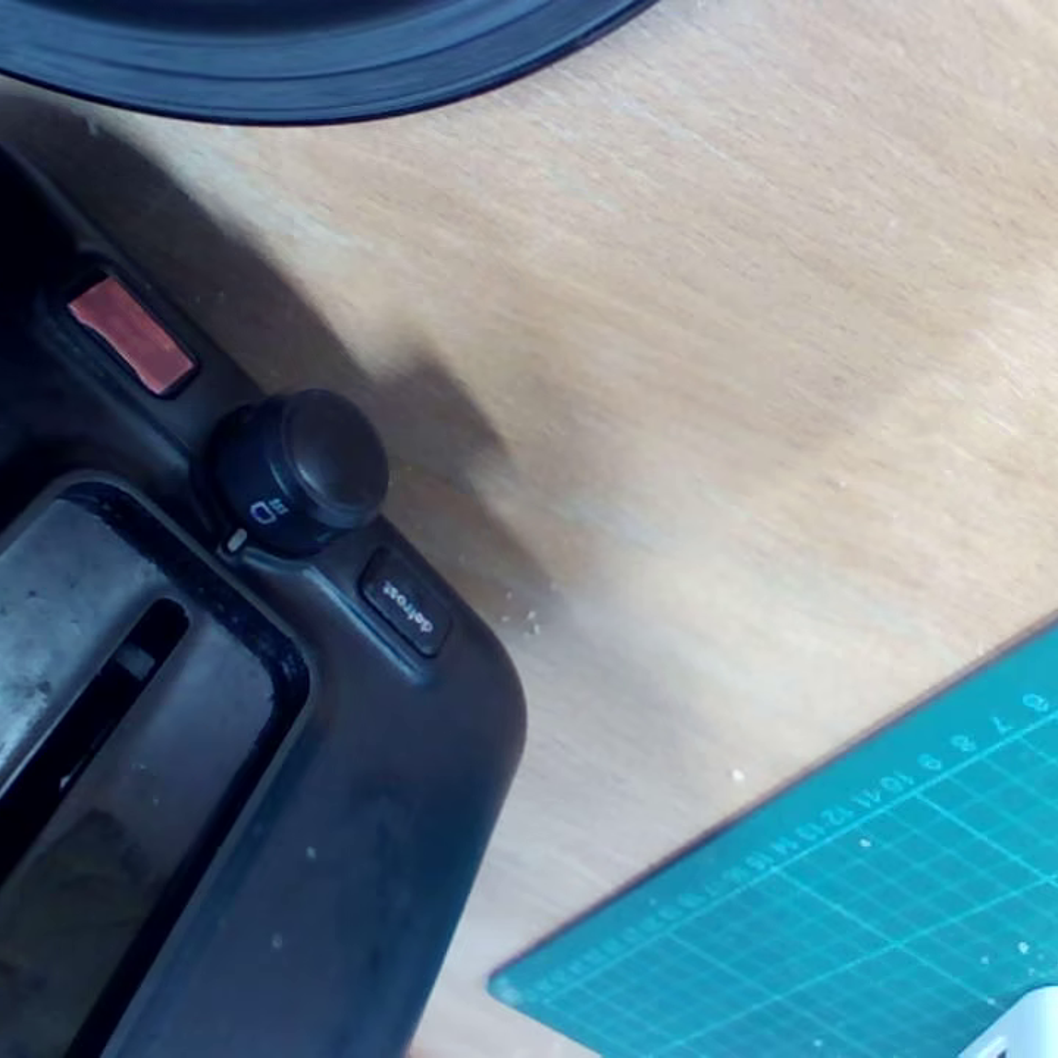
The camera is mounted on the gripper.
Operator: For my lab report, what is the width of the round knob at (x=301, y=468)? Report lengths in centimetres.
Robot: 4.0 centimetres
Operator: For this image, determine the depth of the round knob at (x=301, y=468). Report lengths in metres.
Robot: 0.256 metres
